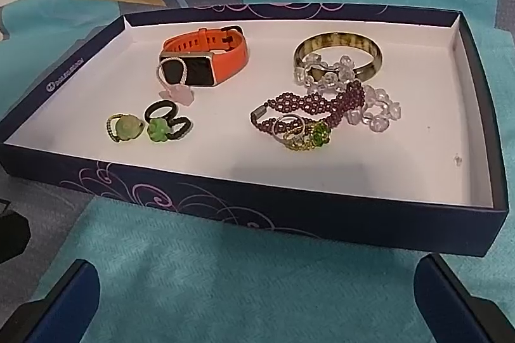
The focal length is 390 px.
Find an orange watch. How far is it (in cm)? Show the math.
Position in the image: (212, 57)
Opposite edges: (159, 60), (247, 54)
Span in the image = √((247 − 159)² + (60 − 54)²) = 88 px
Physical span ≈ 6.2 cm
Distance from the camera = focal length × physical span / span in the image = 390 × 6.2 / 88 = 27.5 cm
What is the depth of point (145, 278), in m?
0.164
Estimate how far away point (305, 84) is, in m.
0.249
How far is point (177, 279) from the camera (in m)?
0.161
